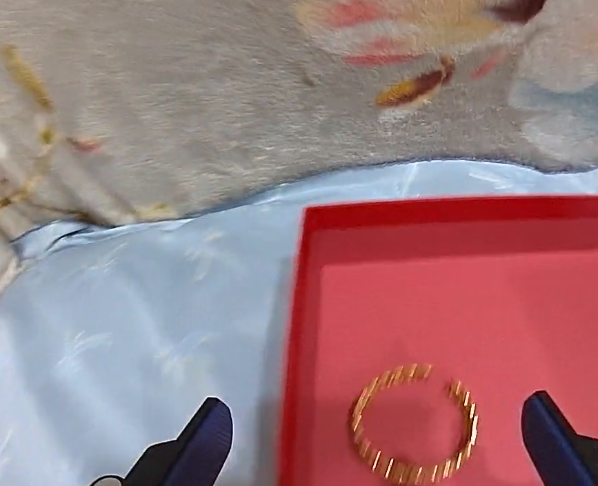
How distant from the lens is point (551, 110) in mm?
253

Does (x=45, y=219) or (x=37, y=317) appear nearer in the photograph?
(x=37, y=317)

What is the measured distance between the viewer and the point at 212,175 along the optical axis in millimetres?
340

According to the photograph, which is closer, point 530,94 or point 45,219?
point 530,94

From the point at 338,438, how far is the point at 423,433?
1.60 inches

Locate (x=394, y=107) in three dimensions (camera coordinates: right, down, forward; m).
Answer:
(0.063, -0.094, 0.275)

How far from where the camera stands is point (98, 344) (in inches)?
10.08

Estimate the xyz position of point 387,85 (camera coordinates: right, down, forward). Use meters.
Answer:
(0.055, -0.105, 0.264)

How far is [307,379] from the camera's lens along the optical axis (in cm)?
19.4

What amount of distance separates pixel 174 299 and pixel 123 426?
3.66 inches

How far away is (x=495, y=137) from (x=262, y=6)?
18.9cm

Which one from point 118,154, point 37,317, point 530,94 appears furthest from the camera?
point 118,154

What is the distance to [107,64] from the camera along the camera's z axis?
26.1 centimetres

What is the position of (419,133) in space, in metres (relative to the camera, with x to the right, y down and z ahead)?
(0.084, -0.080, 0.291)

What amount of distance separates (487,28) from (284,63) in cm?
13.0

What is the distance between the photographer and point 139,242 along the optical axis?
1.110 ft

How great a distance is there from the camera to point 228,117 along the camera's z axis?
296 millimetres

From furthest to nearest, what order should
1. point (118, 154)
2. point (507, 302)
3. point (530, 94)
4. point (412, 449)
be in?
point (118, 154)
point (530, 94)
point (507, 302)
point (412, 449)

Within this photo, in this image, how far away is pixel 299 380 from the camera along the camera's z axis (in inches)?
7.04

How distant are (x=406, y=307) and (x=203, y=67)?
7.97 inches

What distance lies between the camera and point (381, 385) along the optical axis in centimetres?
20.0

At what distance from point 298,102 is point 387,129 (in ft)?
0.216

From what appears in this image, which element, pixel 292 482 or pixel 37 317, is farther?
pixel 37 317
